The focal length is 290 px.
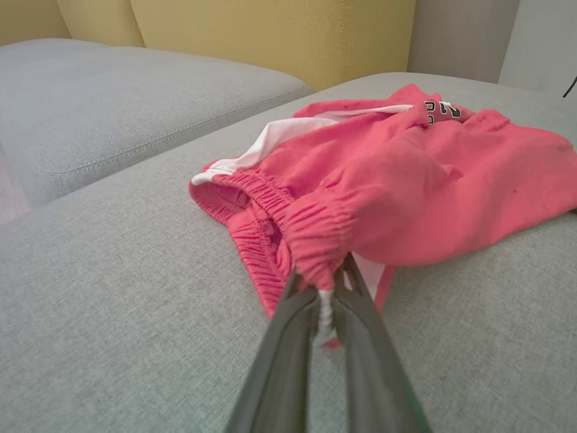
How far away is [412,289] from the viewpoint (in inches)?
6.14

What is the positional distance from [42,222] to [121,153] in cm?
24.0

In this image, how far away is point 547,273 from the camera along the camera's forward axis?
159 millimetres

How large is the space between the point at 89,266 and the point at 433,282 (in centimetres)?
20.9

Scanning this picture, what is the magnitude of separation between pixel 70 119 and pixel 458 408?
25.75 inches

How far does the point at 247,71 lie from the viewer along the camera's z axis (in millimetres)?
714

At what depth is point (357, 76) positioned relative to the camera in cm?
69.5

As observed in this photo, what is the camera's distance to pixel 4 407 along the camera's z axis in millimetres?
131

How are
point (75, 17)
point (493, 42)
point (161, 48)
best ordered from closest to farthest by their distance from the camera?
1. point (493, 42)
2. point (161, 48)
3. point (75, 17)

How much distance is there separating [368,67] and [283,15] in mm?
230

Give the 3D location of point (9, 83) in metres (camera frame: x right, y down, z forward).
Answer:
(-0.765, -0.364, 0.873)

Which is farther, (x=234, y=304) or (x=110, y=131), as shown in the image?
(x=110, y=131)

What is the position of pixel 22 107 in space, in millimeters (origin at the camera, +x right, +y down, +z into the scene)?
(-550, -226, 660)

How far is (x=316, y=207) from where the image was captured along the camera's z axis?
0.346 ft

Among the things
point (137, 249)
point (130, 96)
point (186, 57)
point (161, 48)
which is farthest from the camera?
point (161, 48)

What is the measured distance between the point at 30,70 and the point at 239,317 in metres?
1.171

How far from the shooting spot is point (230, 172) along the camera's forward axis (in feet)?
0.612

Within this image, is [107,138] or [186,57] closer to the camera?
[107,138]

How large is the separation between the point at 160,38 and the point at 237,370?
55.60 inches

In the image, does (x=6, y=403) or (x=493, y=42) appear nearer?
(x=6, y=403)

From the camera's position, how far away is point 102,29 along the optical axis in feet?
5.097

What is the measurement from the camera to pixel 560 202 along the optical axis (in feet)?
0.620

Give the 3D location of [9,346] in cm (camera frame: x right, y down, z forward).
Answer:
(-14.1, 6.6, 15.5)
